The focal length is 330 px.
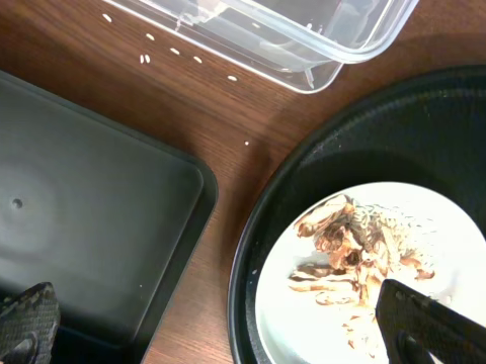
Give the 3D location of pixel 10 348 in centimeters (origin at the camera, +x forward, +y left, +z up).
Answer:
(7.1, 5.3, -3.8)

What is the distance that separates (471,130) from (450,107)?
0.083 feet

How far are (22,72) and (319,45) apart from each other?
0.698ft

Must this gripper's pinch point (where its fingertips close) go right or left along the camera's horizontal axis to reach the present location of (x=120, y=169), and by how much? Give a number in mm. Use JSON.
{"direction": "left", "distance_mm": 87}

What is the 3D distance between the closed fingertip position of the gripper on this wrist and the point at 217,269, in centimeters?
17.6

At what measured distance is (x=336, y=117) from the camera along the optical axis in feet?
0.81

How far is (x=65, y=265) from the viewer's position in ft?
0.83

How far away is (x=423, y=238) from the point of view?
0.26 m

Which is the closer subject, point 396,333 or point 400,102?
point 396,333

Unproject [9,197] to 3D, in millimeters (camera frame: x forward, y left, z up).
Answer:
(241, 181, -12)

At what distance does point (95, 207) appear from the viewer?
0.25 meters

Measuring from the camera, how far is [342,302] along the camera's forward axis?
0.27 meters

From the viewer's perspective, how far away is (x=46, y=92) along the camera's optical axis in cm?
22.7

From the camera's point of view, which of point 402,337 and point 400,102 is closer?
point 402,337

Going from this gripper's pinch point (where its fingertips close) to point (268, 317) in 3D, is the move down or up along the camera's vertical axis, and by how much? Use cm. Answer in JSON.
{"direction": "down", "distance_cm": 7.6}

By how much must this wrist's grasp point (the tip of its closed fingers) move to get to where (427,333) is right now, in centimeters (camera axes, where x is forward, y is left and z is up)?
(-1.9, -4.9, 0.0)

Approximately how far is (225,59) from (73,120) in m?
0.12

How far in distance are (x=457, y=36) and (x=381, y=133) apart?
3.60 inches

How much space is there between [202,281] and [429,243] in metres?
0.18

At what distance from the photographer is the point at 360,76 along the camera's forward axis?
25.4cm

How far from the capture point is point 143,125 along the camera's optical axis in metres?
0.24

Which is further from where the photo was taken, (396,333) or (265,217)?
(265,217)

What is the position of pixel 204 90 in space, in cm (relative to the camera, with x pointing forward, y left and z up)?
(24.5, 2.9, 6.9)

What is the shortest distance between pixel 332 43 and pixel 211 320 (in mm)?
225

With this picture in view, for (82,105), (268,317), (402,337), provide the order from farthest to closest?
(268,317)
(82,105)
(402,337)

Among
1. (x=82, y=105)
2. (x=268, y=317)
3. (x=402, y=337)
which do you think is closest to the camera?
(x=402, y=337)

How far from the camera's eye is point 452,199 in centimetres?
27.1
